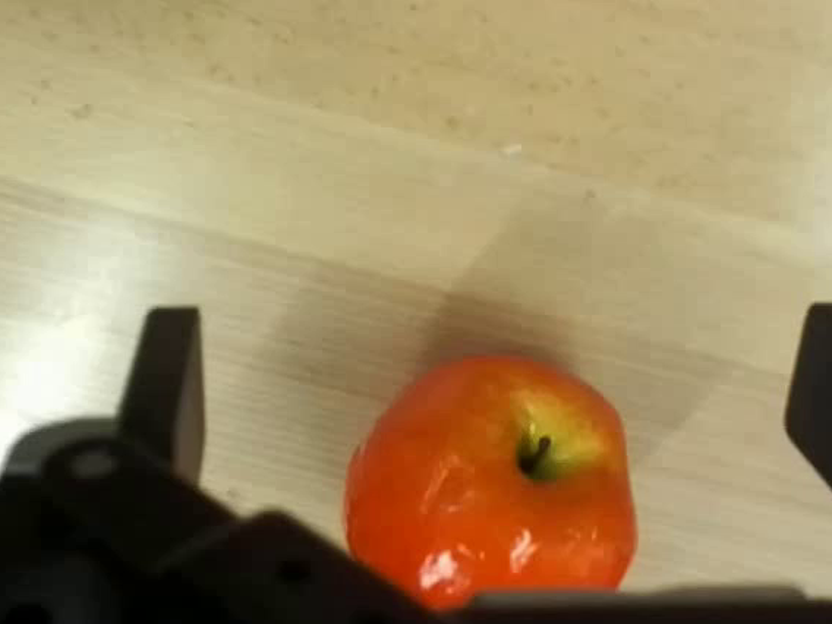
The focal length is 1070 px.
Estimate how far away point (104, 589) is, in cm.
11.0
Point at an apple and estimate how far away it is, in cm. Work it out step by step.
Position in the image: (489, 481)
Edge pixels: (345, 496), (627, 463)
Size in the image = √((627 − 345)² + (496 − 463)²) = 284 px
Actual size ≈ 7.3 cm
Distance = focal length × actual size / size in the image = 1070 × 7.3 / 284 = 27.5 cm
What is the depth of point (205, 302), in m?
0.323
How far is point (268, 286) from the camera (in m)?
0.317
